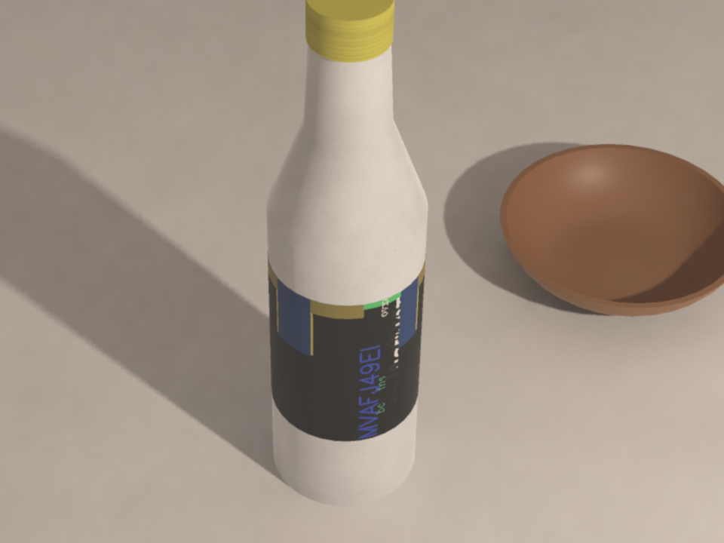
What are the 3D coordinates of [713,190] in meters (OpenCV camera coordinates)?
(0.167, -0.039, 0.841)

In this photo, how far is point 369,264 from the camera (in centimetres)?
63.8

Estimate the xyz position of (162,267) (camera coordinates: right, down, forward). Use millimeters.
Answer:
(-94, -2, 833)

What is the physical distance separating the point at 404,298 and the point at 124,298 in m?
0.200

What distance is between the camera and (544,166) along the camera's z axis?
2.792ft

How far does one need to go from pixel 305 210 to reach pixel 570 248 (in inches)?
9.46

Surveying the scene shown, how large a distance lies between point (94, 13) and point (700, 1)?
0.340m

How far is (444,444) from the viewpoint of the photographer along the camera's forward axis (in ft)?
2.476

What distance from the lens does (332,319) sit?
2.152 feet

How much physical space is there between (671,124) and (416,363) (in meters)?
0.283

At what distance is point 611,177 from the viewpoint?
86.2cm

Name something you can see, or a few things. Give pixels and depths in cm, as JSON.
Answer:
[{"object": "bowl", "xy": [618, 228], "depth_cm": 85.2}]

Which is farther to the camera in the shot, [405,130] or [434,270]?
[405,130]

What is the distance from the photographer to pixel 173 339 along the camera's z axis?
0.798 meters

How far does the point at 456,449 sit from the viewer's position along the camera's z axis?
2.470 ft

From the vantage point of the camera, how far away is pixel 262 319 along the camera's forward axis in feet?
2.652

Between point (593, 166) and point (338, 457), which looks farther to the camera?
point (593, 166)

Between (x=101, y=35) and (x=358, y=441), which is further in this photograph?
(x=101, y=35)
